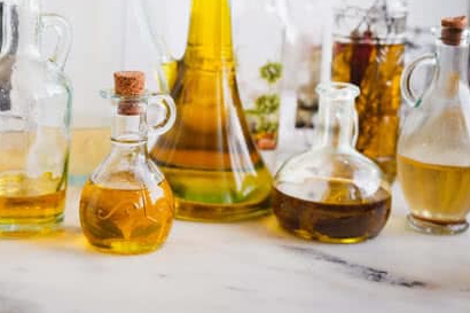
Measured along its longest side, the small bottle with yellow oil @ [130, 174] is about 13 centimetres.
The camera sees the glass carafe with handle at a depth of 104 centimetres.
